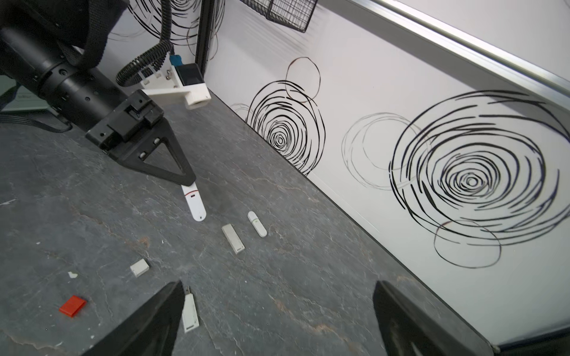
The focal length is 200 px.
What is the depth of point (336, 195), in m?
0.625
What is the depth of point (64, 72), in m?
0.187
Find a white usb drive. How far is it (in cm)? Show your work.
Location: (252, 217)
Edge pixels: (249, 212), (265, 236)
Apparent span = sqrt((265 - 249)**2 + (236 - 212)**2) = 29 px
True span ~ 5.9 cm
Distance from the camera = focal length * true span / apparent span = 200 * 5.9 / 29 = 40.7 cm
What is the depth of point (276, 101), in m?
0.667
